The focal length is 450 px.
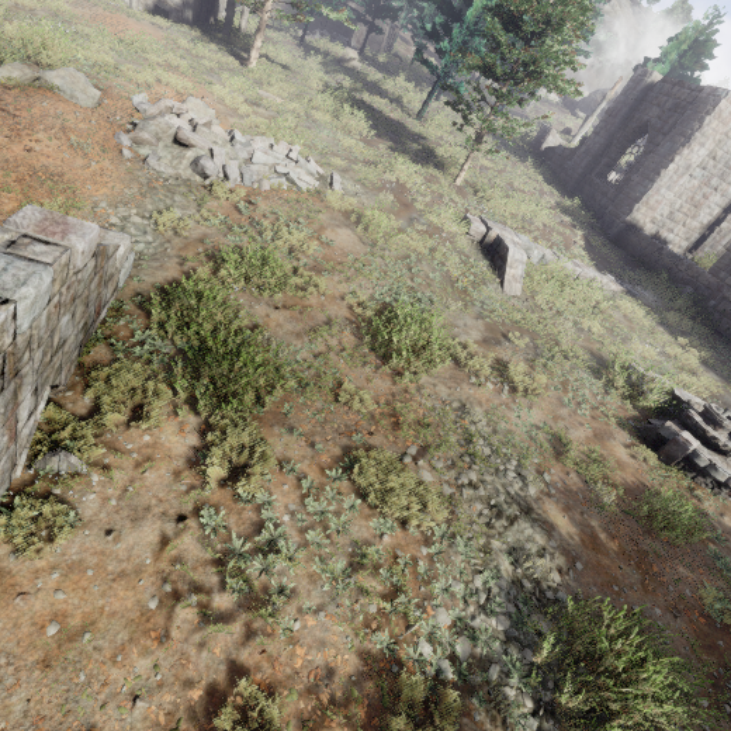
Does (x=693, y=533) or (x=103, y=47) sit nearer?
(x=693, y=533)

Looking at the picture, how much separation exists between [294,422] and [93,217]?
577cm

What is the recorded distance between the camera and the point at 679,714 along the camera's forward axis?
540cm

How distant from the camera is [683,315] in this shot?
665 inches

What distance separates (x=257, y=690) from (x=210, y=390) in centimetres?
383

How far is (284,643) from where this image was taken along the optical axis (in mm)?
4910

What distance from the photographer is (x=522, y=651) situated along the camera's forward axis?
572 cm

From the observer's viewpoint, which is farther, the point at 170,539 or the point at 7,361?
the point at 170,539

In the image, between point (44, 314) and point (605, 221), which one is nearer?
point (44, 314)

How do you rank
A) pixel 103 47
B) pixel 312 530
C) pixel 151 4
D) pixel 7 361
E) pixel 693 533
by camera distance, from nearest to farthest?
1. pixel 7 361
2. pixel 312 530
3. pixel 693 533
4. pixel 103 47
5. pixel 151 4

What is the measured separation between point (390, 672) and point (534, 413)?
612 centimetres

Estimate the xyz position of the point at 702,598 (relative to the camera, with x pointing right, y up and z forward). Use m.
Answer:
(5.20, -3.59, 7.22)

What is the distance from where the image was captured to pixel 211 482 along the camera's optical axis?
584cm

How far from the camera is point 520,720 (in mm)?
5122

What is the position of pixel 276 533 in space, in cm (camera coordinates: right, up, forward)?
(-114, -213, 573)

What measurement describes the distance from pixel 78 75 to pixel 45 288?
10203mm

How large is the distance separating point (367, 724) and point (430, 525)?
246 cm

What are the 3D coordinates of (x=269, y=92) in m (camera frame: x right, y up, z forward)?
(-3.91, 11.04, 17.78)

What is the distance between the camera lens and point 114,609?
181 inches

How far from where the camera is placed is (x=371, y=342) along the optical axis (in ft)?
30.1

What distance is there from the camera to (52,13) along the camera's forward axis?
610 inches

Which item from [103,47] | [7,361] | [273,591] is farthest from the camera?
[103,47]

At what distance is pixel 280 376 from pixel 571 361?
7.69m
